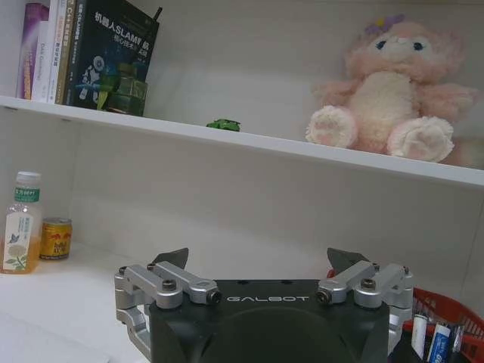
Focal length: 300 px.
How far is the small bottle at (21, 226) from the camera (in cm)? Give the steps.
Actual size ≈ 20.3 cm
Edge pixels: (17, 273), (27, 171)
Size in the image = √((27 - 17)² + (273 - 171)²) = 102 px
Depth = focal length · actual size / size in the image = 300 · 20.3 / 102 = 59.7 cm
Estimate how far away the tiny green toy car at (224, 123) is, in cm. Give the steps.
Actual size ≈ 4.8 cm
Edge pixels: (212, 122), (239, 126)
Size in the image = √((239 - 212)² + (126 - 122)²) = 27 px
Depth = focal length · actual size / size in the image = 300 · 4.8 / 27 = 53.3 cm
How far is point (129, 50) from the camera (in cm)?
67.8
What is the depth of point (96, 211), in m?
0.800
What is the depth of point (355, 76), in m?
0.541
